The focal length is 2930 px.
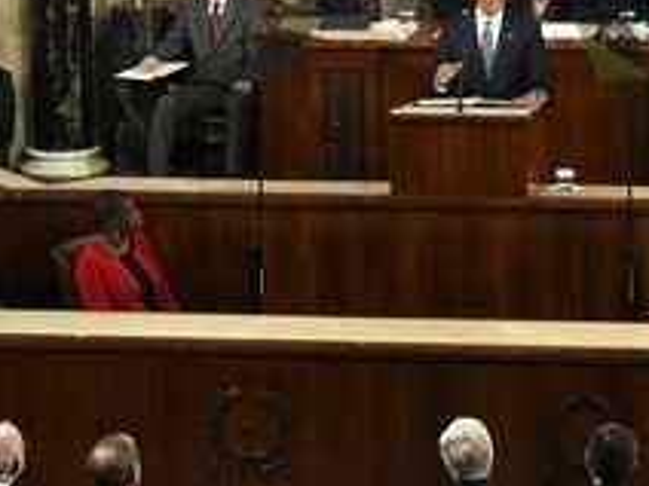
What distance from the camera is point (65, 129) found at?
17.9 metres

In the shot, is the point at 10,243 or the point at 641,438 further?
the point at 10,243

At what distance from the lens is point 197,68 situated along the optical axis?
1671cm

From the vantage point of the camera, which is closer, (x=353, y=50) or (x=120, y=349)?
(x=120, y=349)

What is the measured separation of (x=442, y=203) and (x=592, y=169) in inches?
94.1

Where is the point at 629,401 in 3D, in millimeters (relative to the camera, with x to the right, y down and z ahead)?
(1178, 618, 11323)

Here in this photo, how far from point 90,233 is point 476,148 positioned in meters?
1.88

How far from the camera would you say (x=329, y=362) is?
11578 mm

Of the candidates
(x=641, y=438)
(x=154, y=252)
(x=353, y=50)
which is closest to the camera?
(x=641, y=438)

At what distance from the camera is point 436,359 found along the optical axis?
11.5 meters

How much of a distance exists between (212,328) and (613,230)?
2160 millimetres

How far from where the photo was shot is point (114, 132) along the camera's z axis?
18134 millimetres

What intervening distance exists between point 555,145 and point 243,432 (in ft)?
13.7

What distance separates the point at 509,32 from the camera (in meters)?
14.3

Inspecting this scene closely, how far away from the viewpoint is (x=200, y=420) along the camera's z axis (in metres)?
11.7

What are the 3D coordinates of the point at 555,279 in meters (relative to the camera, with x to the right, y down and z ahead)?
(1.03, 0.16, 13.07)

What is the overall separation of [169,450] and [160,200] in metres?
2.02

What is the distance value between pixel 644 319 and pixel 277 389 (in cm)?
207

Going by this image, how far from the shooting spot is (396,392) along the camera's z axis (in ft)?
37.9

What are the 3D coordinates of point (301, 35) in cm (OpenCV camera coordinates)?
(-11, -99, 1392)

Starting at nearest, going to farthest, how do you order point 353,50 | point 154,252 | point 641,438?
point 641,438
point 154,252
point 353,50

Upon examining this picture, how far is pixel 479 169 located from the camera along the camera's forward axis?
515 inches
